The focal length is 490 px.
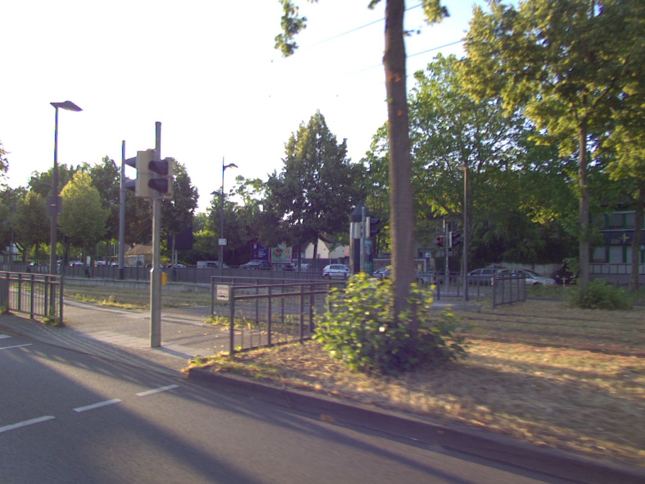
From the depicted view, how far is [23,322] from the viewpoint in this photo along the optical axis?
31.3ft

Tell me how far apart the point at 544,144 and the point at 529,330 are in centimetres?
877

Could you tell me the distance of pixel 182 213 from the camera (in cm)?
2603

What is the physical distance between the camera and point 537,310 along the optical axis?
13.8 metres

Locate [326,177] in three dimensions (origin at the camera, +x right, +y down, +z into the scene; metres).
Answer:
(0.21, -4.17, 32.58)

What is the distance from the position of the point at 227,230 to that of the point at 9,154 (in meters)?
23.7

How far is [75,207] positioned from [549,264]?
124ft

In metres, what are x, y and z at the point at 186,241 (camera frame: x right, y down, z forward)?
(-12.72, -0.08, 44.38)

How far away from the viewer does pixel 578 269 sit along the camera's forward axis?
14.4m

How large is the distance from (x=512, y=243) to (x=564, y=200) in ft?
66.0

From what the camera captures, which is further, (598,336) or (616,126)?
(616,126)

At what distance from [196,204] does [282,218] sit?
9732mm

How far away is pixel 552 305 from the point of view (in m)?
15.1

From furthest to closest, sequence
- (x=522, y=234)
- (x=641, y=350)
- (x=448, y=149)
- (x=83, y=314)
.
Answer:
(x=522, y=234) → (x=448, y=149) → (x=83, y=314) → (x=641, y=350)

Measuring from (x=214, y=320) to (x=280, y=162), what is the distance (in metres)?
27.9

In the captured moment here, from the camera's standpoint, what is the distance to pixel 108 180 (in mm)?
53355

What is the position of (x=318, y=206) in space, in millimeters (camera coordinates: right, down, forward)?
(-369, -2351, 32840)

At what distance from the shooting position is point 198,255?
246ft

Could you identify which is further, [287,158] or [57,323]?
[287,158]

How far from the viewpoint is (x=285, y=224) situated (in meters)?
37.7

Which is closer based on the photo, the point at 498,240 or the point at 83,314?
the point at 83,314

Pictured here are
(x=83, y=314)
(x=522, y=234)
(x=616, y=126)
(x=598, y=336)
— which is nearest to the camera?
(x=598, y=336)

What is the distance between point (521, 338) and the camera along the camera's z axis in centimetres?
826
